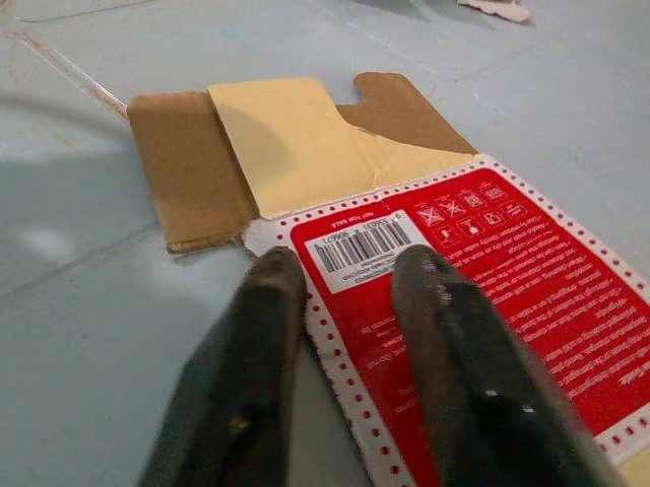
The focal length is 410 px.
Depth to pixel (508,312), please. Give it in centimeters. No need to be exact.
~11 centimeters.

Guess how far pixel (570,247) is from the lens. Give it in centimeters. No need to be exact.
~13 centimeters.

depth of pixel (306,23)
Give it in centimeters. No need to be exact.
~21 centimeters.

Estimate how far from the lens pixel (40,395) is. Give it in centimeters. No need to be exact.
~9 centimeters.

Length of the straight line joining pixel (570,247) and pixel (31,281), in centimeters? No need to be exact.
~15 centimeters.

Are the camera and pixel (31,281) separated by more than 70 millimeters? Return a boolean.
True

